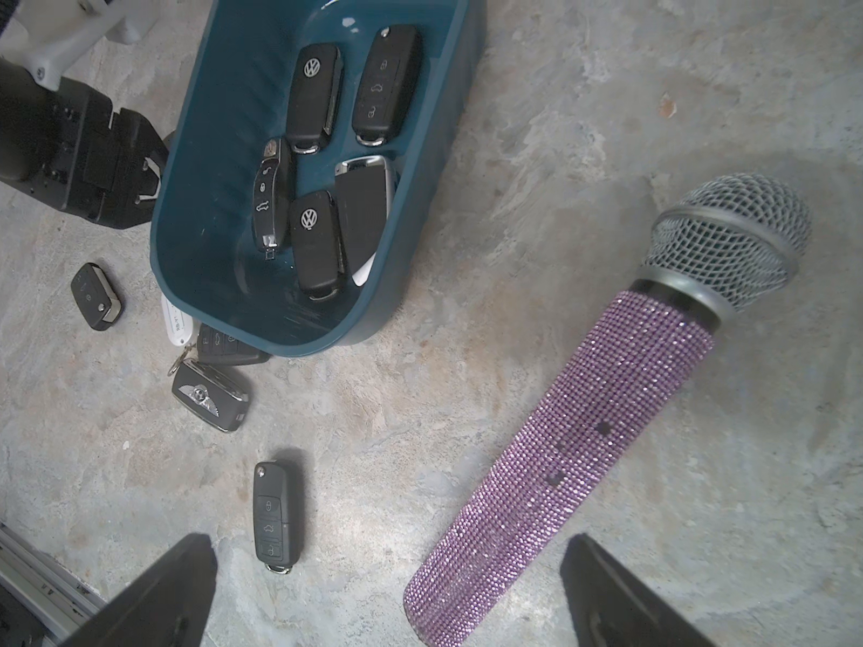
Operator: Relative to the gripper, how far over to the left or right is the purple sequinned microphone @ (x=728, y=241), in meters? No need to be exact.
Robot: 0.13 meters right
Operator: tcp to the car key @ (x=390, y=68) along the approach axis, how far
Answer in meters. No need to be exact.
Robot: approx. 0.22 meters
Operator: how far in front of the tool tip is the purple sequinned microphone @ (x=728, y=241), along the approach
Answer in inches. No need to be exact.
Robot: approx. 3 inches
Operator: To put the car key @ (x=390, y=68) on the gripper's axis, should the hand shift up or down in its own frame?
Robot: up
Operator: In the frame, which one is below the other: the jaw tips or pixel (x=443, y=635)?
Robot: pixel (x=443, y=635)
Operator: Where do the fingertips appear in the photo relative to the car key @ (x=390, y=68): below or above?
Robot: below
